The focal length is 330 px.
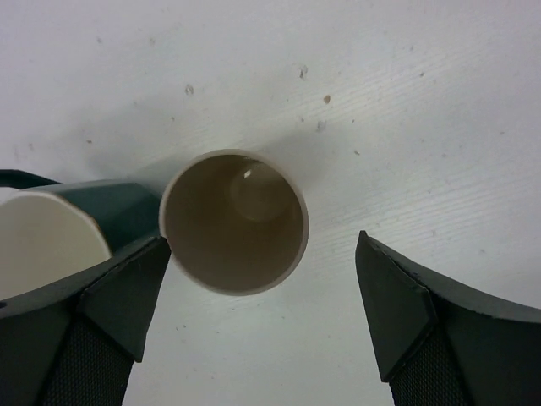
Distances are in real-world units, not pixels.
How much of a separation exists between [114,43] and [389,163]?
0.236 meters

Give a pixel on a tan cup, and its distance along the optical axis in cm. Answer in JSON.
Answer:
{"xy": [232, 222], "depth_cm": 25.8}

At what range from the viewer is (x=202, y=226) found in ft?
0.697

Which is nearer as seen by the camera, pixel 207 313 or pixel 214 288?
pixel 214 288

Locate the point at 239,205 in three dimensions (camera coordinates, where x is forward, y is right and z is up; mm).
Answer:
(273, -30, 0)

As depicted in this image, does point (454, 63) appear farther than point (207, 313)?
No

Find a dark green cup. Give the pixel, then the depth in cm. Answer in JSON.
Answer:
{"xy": [114, 207], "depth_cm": 19.6}

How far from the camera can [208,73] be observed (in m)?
0.255

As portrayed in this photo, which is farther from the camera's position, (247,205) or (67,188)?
(247,205)

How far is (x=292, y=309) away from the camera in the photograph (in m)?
0.289

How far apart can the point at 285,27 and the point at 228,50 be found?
1.80 inches

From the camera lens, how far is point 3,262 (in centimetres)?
18.1

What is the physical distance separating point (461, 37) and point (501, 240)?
15.7 cm

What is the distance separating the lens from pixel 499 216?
0.256m

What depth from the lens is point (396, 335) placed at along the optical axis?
10.2 centimetres

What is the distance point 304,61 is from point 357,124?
0.203 ft

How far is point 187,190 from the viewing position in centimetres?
19.0

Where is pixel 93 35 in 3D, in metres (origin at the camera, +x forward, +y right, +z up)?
(0.258, -0.145, 0.135)

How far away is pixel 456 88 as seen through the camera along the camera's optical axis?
0.240 meters
